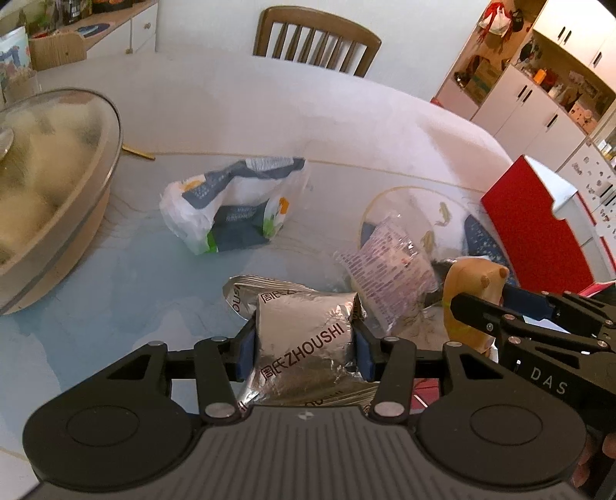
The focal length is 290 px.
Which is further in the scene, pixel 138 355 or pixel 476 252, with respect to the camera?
pixel 476 252

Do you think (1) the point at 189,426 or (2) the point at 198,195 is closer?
(1) the point at 189,426

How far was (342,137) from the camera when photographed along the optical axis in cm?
36.3

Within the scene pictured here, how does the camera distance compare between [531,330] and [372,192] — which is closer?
[531,330]

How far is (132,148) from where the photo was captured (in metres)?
0.252

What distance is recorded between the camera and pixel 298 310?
0.439 feet

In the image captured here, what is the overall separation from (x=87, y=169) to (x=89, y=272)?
3.22 inches

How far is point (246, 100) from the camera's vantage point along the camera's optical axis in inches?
13.92

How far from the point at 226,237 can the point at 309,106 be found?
10.86 inches

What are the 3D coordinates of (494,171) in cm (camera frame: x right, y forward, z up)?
(39.4, 48.7, 17.8)

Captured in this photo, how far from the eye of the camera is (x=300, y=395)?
11.8 cm

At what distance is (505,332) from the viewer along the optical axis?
0.127 m

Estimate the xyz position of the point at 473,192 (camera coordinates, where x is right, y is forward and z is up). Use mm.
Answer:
(272, 401, 103)

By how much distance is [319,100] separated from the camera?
15.91 inches

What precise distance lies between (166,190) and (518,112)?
266.1 cm

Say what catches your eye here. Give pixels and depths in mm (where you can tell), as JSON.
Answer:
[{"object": "silver foil packet", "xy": [304, 326], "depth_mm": 129}, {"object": "pink printed packet", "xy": [388, 265], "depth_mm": 205}, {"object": "table", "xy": [269, 115], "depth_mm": 346}, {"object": "lidded pot", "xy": [51, 184]}, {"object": "red box", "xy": [539, 220], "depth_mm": 292}]

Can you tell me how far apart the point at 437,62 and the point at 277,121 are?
47.95 inches

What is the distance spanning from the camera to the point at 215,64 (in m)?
0.398
